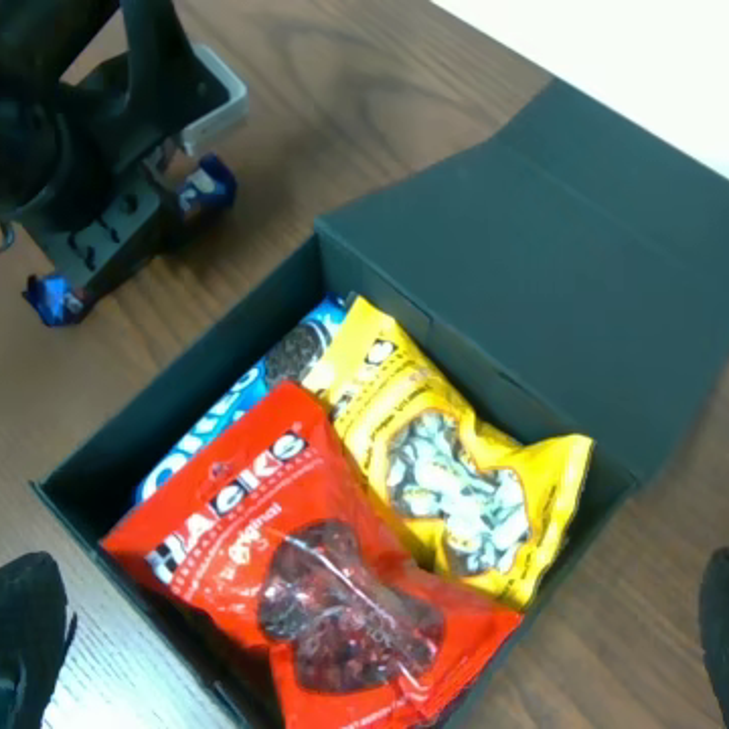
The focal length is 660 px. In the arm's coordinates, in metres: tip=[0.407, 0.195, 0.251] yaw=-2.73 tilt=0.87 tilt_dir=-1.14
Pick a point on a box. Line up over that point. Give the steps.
Box: at (565, 256)
Where the gripper would land: (385, 645)
Offset right in the picture: about 0.104 m
Offset up in the picture: about 0.206 m
Picture right, in the arm's axes = (cos(yaw), sin(yaw)) = (cos(-2.73), sin(-2.73)) = (-0.916, -0.400)
Picture up, in the arm's axes = (-sin(yaw), cos(yaw)) = (0.400, -0.916)
Move = offset right * picture right + offset up * picture up = 0.104 * (-0.916, -0.400) + 0.206 * (0.400, -0.916) = (-0.013, -0.230) m
Goal = tip + move = (0.407, 0.195) + (-0.013, -0.230) = (0.394, -0.035) m
Length of the move = sqrt((-0.013)^2 + (-0.230)^2) = 0.230 m
Already lined up (within 0.02 m)? 0.230 >= 0.02, so no
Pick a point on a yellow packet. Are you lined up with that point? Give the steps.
Yellow packet: at (480, 493)
Where the gripper would land: (385, 645)
Offset right in the picture: about 0.044 m
Offset up in the picture: about 0.067 m
Picture right, in the arm's axes = (cos(yaw), sin(yaw)) = (cos(-2.73), sin(-2.73)) = (-0.916, -0.400)
Picture up, in the arm's axes = (-sin(yaw), cos(yaw)) = (0.400, -0.916)
Move = offset right * picture right + offset up * picture up = 0.044 * (-0.916, -0.400) + 0.067 * (0.400, -0.916) = (-0.014, -0.079) m
Goal = tip + move = (0.407, 0.195) + (-0.014, -0.079) = (0.393, 0.116) m
Length of the move = sqrt((-0.014)^2 + (-0.079)^2) = 0.080 m
Lined up (within 0.02 m)? 0.080 >= 0.02, so no
